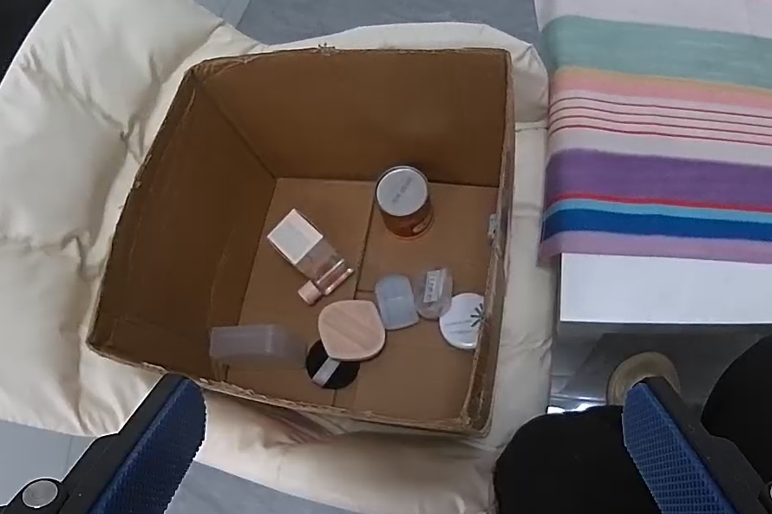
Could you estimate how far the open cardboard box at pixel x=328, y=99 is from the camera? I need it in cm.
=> It's 46.8 cm away.
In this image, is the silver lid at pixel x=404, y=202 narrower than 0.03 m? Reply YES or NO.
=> NO
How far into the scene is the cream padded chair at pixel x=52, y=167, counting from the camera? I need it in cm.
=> I'd say 44.2 cm.
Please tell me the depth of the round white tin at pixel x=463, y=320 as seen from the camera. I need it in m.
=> I'd say 0.501 m.
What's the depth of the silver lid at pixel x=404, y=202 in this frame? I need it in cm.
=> About 51.2 cm from the camera.
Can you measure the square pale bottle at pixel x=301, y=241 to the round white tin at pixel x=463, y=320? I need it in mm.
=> About 178 mm apart.
